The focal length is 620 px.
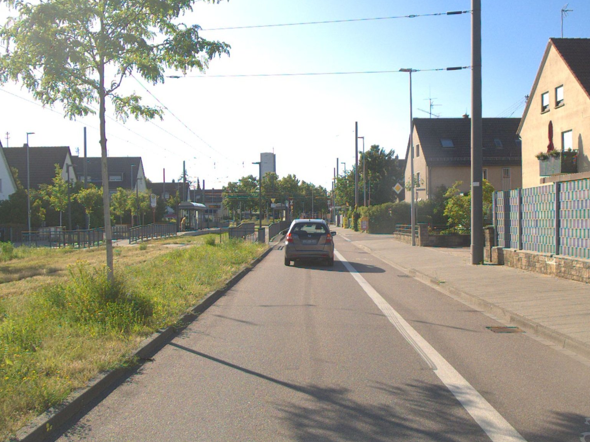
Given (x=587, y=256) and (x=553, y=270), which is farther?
(x=553, y=270)

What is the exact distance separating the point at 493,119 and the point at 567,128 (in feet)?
92.0

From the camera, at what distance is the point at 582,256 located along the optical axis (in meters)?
13.1

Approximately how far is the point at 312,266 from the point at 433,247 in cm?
994

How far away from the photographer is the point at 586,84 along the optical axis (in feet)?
105

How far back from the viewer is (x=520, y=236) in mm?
17172

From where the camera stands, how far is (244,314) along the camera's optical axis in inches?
402

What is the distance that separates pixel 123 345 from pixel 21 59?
3978mm

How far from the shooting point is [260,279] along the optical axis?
52.6ft

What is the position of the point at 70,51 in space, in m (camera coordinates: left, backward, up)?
(2.90, -8.16, 2.09)

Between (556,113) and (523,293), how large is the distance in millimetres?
26580

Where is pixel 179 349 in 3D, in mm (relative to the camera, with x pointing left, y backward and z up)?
(1361, -7433, -1452)

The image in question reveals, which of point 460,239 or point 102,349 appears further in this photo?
point 460,239

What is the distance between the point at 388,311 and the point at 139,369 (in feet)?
17.3

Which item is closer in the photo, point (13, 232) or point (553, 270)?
point (553, 270)

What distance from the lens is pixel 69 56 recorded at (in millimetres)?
8082

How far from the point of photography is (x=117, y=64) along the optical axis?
9.50m

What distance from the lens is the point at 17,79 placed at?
8.95 meters

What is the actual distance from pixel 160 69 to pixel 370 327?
195 inches

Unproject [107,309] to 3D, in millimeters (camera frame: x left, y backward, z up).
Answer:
(2544, -8548, -1143)

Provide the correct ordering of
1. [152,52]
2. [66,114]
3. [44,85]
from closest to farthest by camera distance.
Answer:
[152,52], [44,85], [66,114]

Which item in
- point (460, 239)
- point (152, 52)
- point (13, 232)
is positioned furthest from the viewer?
point (13, 232)

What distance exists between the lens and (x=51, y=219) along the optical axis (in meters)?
65.2
